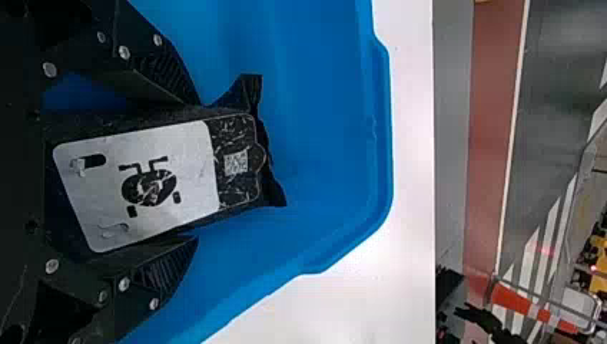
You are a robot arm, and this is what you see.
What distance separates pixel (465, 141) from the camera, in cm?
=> 220.8
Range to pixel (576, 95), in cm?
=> 412.2
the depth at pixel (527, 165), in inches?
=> 133.2
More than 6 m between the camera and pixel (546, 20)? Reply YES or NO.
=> NO
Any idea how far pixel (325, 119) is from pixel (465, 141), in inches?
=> 90.8
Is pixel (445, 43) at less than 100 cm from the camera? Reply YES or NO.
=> NO
